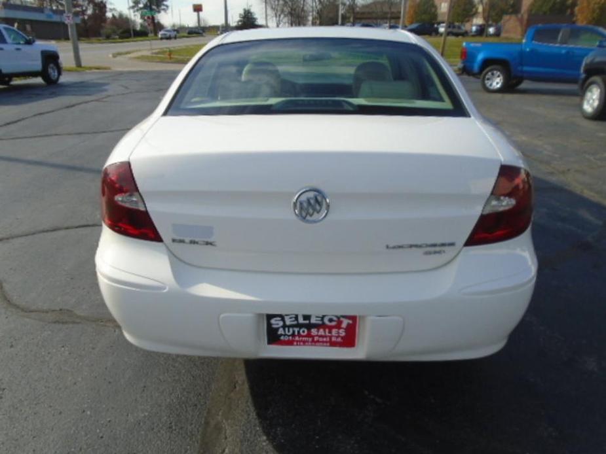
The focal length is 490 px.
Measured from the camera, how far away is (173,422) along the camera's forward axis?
2.18 m

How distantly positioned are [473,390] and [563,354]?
635 mm

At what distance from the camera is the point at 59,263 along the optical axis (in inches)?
144

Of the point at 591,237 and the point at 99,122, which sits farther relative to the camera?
the point at 99,122

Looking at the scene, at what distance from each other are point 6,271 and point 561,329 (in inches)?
146

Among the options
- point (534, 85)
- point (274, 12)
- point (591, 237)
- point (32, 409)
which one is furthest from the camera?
point (274, 12)

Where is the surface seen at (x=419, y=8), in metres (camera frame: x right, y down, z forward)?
(15.08, -28.34, 63.66)

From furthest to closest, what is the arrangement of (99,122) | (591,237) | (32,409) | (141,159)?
1. (99,122)
2. (591,237)
3. (32,409)
4. (141,159)

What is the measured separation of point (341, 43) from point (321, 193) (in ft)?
5.10

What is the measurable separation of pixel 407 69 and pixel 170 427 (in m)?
2.32

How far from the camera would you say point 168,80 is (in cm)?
1736

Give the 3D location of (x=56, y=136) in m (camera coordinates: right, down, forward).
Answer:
(-4.04, -1.49, 8.07)

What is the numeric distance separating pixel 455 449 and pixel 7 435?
1898 mm

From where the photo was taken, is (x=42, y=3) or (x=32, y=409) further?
(x=42, y=3)

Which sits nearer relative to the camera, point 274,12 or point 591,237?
point 591,237

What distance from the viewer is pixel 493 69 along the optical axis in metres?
13.6

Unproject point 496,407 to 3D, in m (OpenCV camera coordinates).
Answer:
(0.89, 0.83, 2.26)

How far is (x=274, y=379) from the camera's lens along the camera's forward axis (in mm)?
2465

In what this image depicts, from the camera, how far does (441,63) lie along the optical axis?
9.25 ft

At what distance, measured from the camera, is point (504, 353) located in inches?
105

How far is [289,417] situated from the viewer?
2211 mm

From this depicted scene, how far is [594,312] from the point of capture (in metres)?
3.05

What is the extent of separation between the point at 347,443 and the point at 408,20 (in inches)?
2848
